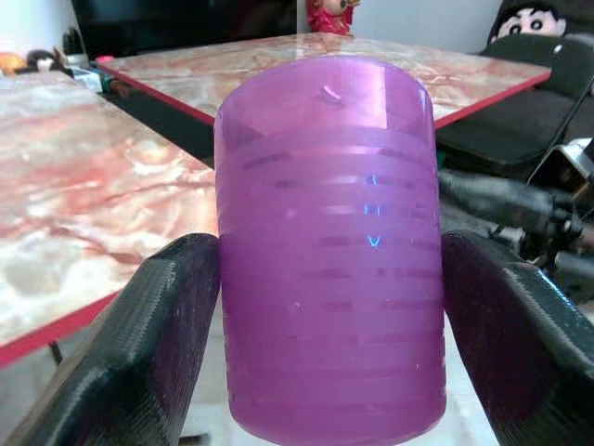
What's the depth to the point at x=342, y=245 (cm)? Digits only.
8.1
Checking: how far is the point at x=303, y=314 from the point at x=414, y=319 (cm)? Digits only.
2.4
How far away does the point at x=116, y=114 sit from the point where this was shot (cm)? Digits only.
65.8
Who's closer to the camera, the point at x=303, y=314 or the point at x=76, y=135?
point at x=303, y=314
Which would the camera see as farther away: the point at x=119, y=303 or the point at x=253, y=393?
point at x=253, y=393
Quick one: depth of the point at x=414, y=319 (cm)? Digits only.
8.2
